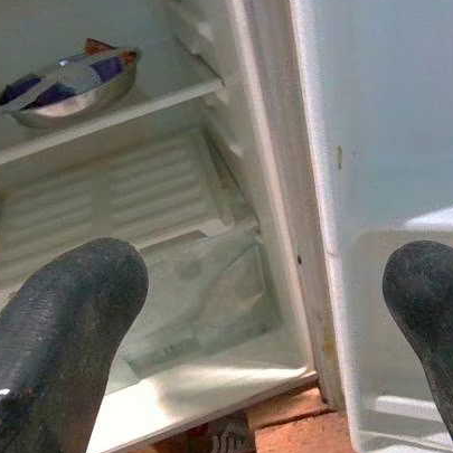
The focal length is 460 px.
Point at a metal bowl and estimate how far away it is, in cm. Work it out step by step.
Position in the image: (67, 77)
Endpoints: (16, 119), (137, 49)
Apparent size = √((137 − 16)² + (119 − 49)²) = 140 px
True size ≈ 15.0 cm
Depth = focal length × true size ÷ apparent size = 460 × 15.0 ÷ 140 = 49.3 cm
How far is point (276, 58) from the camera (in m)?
0.324
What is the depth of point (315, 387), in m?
0.699
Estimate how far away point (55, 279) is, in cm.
7.5
